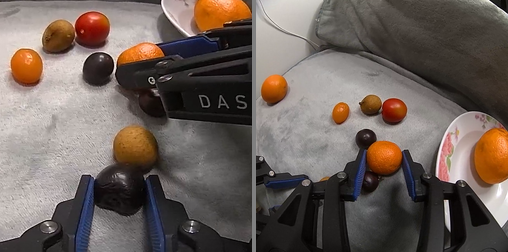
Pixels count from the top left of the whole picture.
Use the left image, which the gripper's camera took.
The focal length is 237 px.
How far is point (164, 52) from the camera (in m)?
0.176
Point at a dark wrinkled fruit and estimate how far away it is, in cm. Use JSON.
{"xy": [119, 189], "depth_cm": 11.2}
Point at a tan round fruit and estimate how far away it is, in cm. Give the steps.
Position in the image: (135, 145)
Edges: (113, 139), (158, 154)
Size in pixels = √((158 − 113)² + (154 − 139)²) = 47 px
Real size ≈ 2.7 cm
Depth = focal length × real size ÷ size in pixels = 237 × 2.7 ÷ 47 = 13.6 cm
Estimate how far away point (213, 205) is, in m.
0.128
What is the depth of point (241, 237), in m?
0.115
